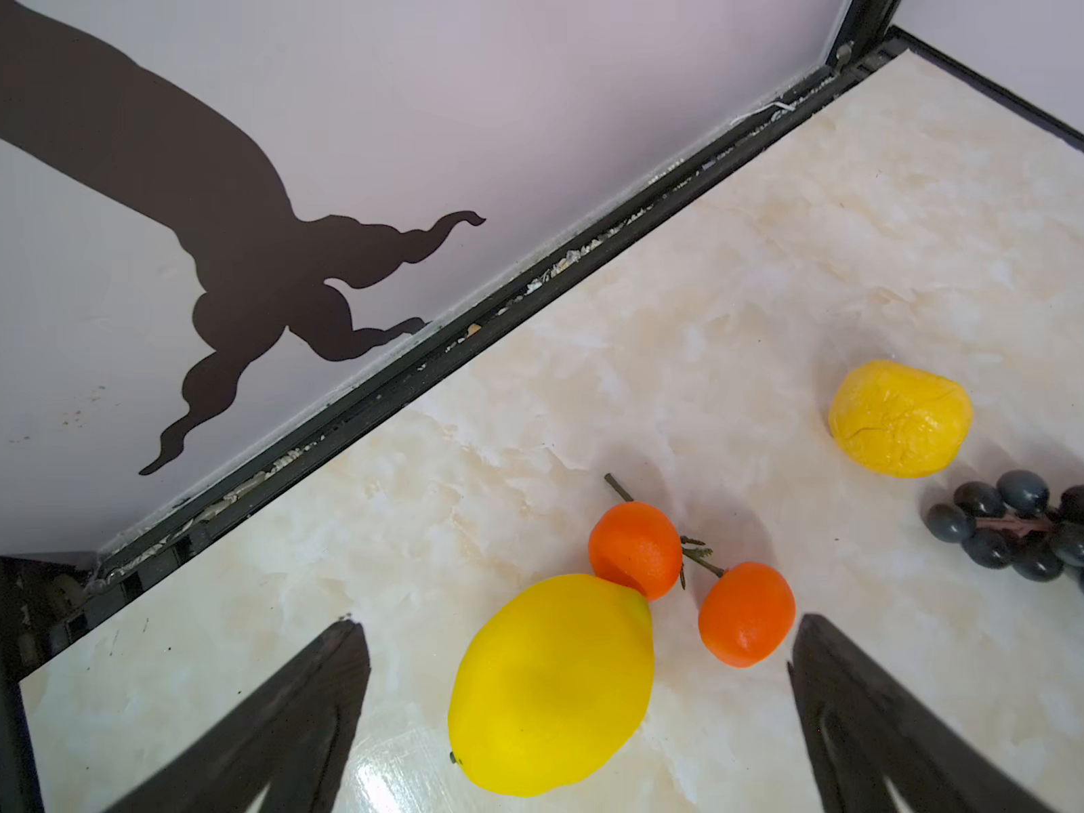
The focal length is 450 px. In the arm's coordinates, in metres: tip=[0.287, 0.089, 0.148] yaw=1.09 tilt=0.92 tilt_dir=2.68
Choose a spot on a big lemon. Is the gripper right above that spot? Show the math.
Big lemon: at (549, 685)
Going straight down, the gripper lands at: (579, 637)
Offset right in the picture ≈ -0.011 m
Offset up in the picture ≈ -0.015 m
Picture right, in the arm's axes = (cos(yaw), sin(yaw)) = (cos(1.09), sin(1.09)) = (0.462, 0.887)
Picture up, in the arm's axes = (-sin(yaw), cos(yaw)) = (-0.887, 0.462)
Move = offset right * picture right + offset up * picture up = -0.011 * (0.462, 0.887) + (-0.015) * (-0.887, 0.462) = (0.008, -0.017) m
Target = tip + move = (0.287, 0.089) + (0.008, -0.017) = (0.295, 0.072) m
Distance to move = sqrt(0.008^2 + (-0.017)^2) = 0.019 m
Lined up (within 0.02 m)? 0.019 < 0.02, so yes
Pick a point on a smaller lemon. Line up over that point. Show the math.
Smaller lemon: at (900, 419)
Going straight down, the gripper lands at: (579, 637)
Offset right in the picture ≈ 0.147 m
Offset up in the picture ≈ 0.082 m
Picture right, in the arm's axes = (cos(yaw), sin(yaw)) = (cos(1.09), sin(1.09)) = (0.462, 0.887)
Picture up, in the arm's axes = (-sin(yaw), cos(yaw)) = (-0.887, 0.462)
Move = offset right * picture right + offset up * picture up = 0.147 * (0.462, 0.887) + 0.082 * (-0.887, 0.462) = (-0.005, 0.168) m
Target = tip + move = (0.287, 0.089) + (-0.005, 0.168) = (0.282, 0.257) m
Distance to move = sqrt((-0.005)^2 + 0.168^2) = 0.168 m
Lined up to begin with (within 0.02 m)? 0.168 >= 0.02, so no
